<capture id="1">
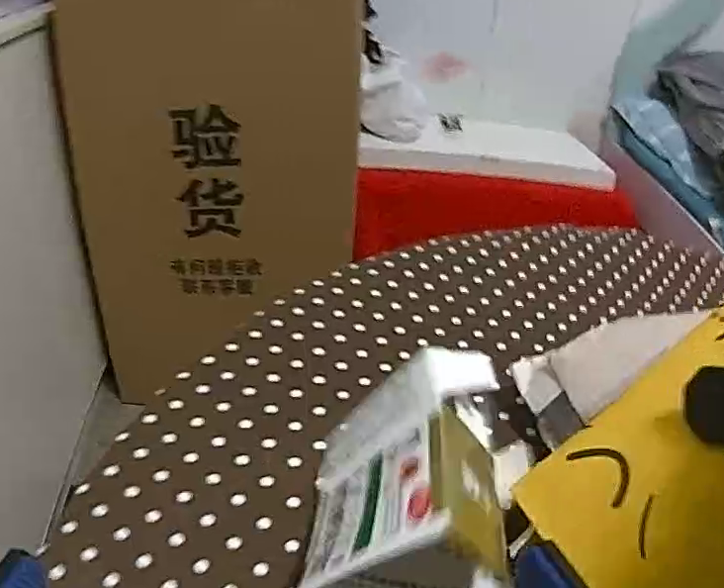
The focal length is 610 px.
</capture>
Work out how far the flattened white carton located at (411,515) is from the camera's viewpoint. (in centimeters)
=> 13.6 cm.
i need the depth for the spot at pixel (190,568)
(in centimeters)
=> 15.6 cm.
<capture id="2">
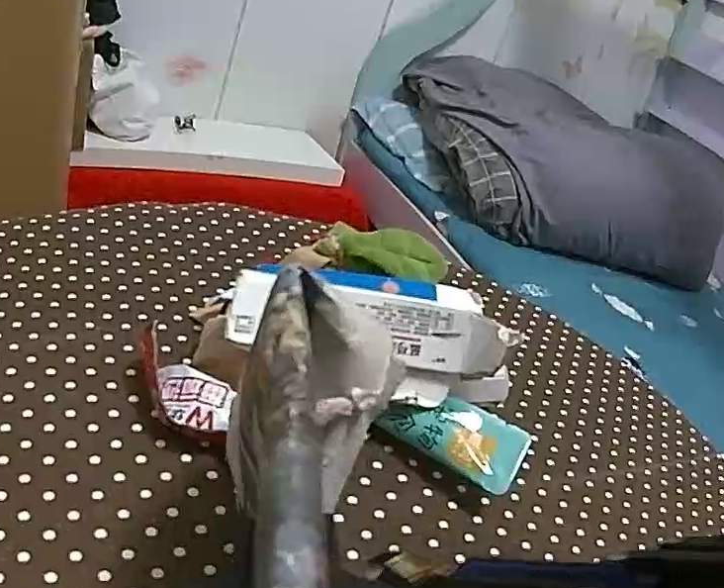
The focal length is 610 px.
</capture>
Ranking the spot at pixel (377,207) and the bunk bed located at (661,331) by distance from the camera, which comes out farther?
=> The spot at pixel (377,207).
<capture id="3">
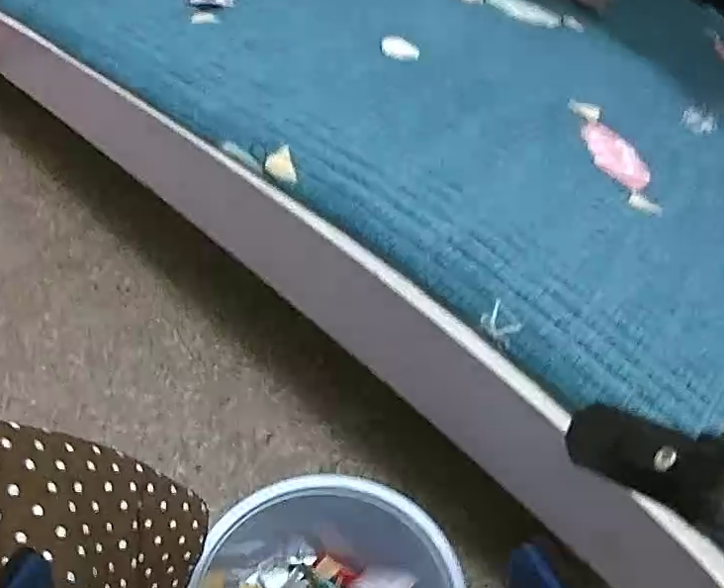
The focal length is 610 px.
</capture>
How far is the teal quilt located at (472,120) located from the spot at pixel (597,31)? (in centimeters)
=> 37.9 cm.
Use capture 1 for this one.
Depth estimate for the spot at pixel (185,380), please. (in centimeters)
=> 22.4 cm.
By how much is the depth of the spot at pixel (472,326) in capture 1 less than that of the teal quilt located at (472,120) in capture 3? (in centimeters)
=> 31.8 cm.
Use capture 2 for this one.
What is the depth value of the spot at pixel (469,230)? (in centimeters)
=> 134.6 cm.
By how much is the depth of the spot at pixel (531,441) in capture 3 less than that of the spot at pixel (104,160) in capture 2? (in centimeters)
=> 80.8 cm.
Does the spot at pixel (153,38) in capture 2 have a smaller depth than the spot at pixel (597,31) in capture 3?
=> No.
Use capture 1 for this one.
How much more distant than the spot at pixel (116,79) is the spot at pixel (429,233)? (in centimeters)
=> 60.0 cm.
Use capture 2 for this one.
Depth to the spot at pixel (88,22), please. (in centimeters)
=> 118.8 cm.
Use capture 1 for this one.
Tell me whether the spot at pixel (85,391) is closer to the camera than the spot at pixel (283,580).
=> No.
